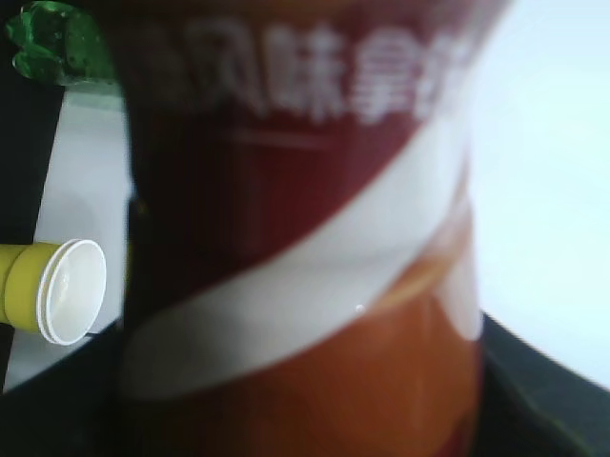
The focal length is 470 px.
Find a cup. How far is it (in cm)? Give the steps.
Pixel: (51, 294)
Edges: (53, 245), (53, 343)
Apparent span = 343 − 245 = 98 px
True span ≈ 6.5 cm
Distance from the camera = focal length × true span / apparent span = 470 × 6.5 / 98 = 31.2 cm
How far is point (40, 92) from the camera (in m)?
0.387
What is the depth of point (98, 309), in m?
0.357
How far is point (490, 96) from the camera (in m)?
0.438
